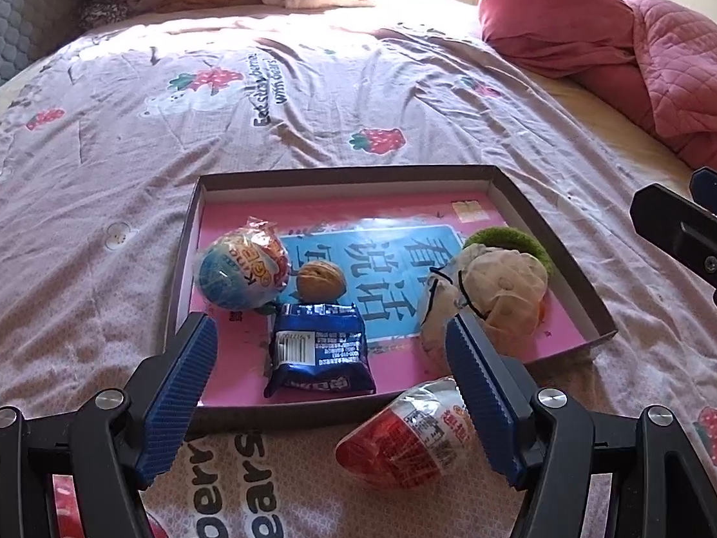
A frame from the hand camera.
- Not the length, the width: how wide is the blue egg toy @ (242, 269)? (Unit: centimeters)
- 6.3 cm.
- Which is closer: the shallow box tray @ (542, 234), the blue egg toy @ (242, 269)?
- The blue egg toy.
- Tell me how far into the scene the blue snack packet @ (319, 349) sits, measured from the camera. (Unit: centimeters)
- 22.4 cm.
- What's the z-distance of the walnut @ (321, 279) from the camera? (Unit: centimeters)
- 26.7 cm.
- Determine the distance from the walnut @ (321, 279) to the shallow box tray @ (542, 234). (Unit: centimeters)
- 20.7 cm.
